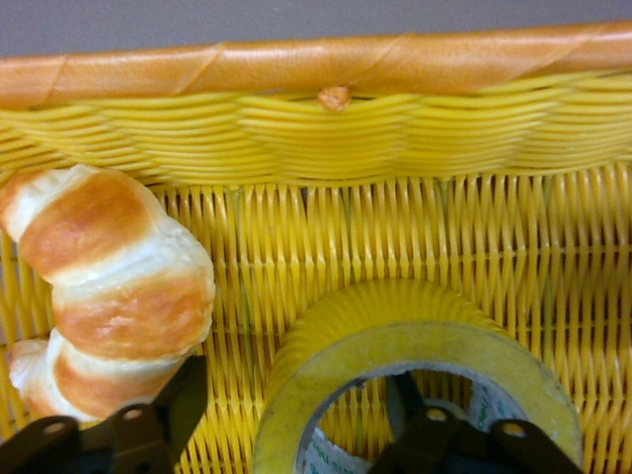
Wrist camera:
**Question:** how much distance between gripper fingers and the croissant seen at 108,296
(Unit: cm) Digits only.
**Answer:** 8.4

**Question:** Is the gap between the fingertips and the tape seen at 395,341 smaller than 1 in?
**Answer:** No.

